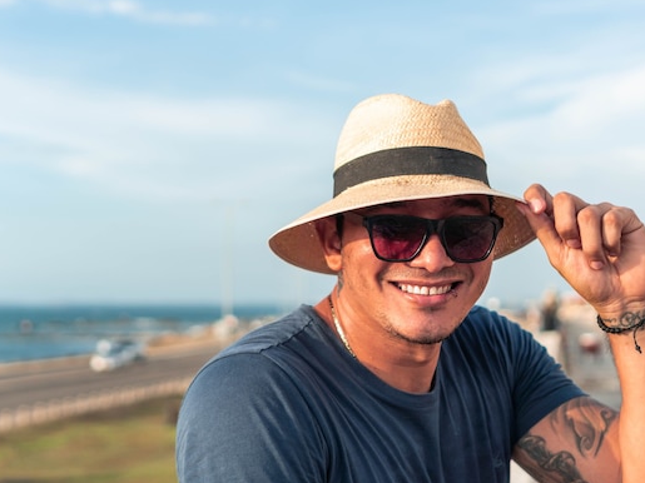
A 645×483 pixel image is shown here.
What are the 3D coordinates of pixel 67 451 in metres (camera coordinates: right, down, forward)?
(-6.71, 5.51, 21.91)

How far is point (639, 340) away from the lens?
7.19 feet

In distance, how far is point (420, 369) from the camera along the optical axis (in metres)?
2.48

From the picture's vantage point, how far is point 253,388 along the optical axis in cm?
201

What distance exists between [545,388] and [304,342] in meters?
0.92

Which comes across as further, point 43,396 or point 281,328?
point 43,396

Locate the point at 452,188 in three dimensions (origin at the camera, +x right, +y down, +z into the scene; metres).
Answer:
(0.37, -0.15, 2.38)

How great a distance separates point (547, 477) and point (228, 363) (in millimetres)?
1276

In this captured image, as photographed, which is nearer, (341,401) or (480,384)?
(341,401)

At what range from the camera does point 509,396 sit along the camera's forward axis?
273 centimetres

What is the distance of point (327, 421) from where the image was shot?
2.12 metres

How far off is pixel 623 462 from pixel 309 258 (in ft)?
4.26

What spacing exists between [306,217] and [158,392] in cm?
3062

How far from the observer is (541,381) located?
2782 millimetres

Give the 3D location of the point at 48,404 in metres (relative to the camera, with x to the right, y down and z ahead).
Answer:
(-9.41, 5.61, 28.66)

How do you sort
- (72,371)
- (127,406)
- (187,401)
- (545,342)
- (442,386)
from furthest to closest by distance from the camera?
(72,371), (127,406), (545,342), (442,386), (187,401)

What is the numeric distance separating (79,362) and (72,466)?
106ft

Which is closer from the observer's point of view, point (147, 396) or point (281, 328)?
point (281, 328)

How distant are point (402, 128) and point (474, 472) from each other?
106 cm

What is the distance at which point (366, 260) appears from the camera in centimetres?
254

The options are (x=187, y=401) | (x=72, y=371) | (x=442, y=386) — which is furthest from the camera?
(x=72, y=371)

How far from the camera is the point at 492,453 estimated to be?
8.47 feet

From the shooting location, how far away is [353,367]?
2.35 m
